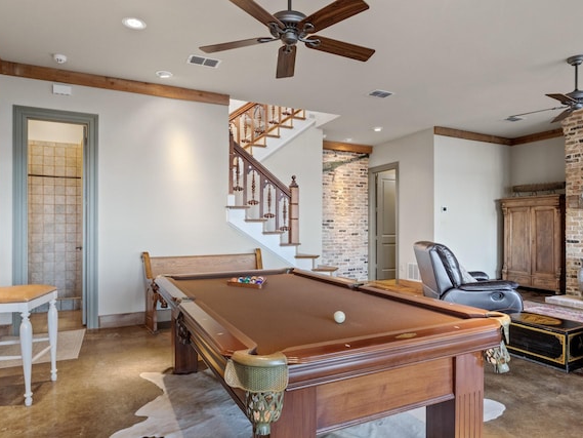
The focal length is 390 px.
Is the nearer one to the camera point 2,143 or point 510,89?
point 2,143

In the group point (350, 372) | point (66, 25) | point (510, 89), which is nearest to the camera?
point (350, 372)

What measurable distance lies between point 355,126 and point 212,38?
3667 millimetres

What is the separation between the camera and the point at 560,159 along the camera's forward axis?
275 inches

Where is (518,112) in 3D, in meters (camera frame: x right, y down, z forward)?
(3.53, -1.65, 5.92)

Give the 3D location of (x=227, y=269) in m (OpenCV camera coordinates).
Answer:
(-0.79, 0.63, 4.88)

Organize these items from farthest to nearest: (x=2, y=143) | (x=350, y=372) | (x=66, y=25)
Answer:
1. (x=2, y=143)
2. (x=66, y=25)
3. (x=350, y=372)

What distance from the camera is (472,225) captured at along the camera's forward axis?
7215 millimetres

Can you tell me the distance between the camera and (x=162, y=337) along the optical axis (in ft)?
13.3

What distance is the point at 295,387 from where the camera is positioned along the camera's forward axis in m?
1.19

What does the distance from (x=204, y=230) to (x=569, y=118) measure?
5.88 meters

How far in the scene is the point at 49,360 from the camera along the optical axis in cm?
338

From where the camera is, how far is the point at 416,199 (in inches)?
282

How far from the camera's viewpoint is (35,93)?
4263mm

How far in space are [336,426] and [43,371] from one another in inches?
111

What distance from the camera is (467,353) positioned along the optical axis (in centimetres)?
154

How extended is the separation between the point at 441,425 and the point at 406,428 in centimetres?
62

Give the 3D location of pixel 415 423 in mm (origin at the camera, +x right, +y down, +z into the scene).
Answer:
(719, 1181, 2231)

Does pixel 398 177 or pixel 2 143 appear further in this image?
pixel 398 177

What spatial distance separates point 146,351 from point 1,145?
2648 mm

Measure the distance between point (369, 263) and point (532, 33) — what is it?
5.53m

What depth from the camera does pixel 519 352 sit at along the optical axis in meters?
3.33

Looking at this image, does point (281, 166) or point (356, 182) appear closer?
point (281, 166)
